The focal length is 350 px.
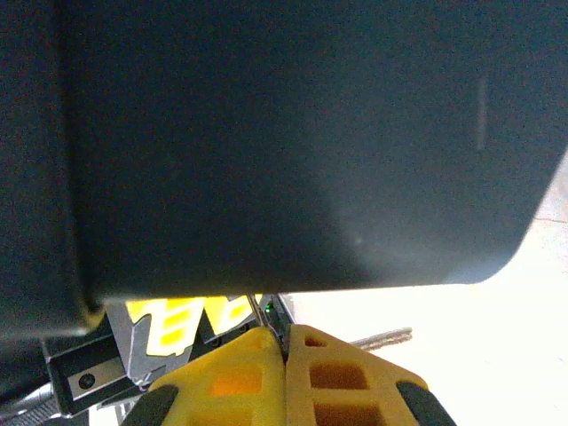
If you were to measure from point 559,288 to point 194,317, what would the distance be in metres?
0.11

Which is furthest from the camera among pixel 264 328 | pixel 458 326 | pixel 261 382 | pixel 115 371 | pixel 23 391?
pixel 23 391

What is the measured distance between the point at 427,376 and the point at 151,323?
0.11 metres

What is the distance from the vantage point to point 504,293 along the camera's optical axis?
0.09 metres

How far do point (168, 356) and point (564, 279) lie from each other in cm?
12.7

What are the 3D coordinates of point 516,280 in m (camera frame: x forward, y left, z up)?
(0.090, -0.061, -0.017)

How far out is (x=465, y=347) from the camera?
115 mm

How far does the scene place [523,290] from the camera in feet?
0.29

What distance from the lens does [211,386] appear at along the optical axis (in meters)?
0.07

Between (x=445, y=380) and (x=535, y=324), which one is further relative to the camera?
(x=445, y=380)

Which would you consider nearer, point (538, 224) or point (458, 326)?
point (538, 224)

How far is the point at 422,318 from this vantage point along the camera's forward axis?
0.14 metres

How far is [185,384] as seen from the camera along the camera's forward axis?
6.3 centimetres

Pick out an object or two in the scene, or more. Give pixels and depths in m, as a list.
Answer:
- key (383, 337): 0.174 m

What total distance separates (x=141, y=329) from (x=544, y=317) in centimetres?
11.3

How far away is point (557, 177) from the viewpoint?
0.242 feet

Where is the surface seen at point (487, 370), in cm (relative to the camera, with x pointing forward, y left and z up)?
(10.7, -6.4, -4.8)

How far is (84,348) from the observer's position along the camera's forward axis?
0.480 ft
